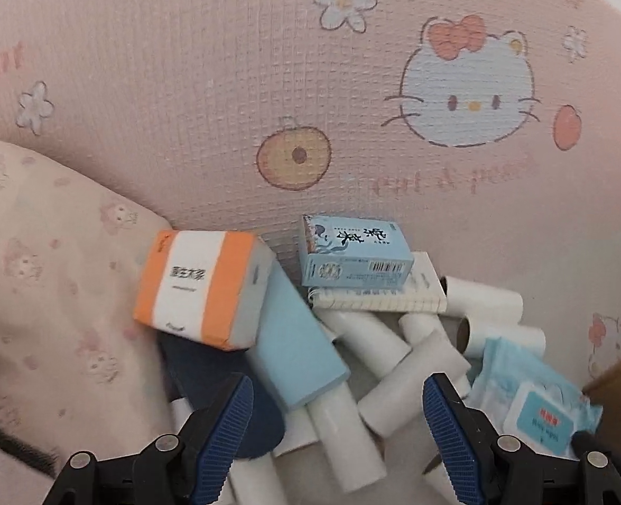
- deeper object, the point at <378, 228> vs the point at <81, 163>: point at <378, 228>
- the point at <509, 252> to the point at <448, 250> straight line (mm): 93
- range to the point at <448, 250> (mm): 339
- camera-to-point at <509, 252> distance (mm): 349
- which farther the point at <369, 139> or the point at <260, 478>: point at <369, 139>
- estimated 3D distance, the point at <260, 478> to the point at <369, 139> (mm): 306
- point-to-point distance the point at <81, 163>–the point at <417, 297> (mm): 341
- the point at <417, 297> distance from lens (mm): 308
